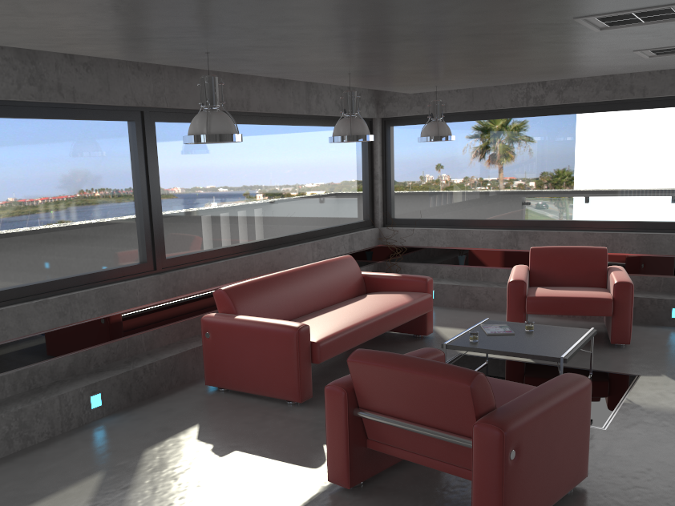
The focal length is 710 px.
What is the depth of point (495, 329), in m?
6.180
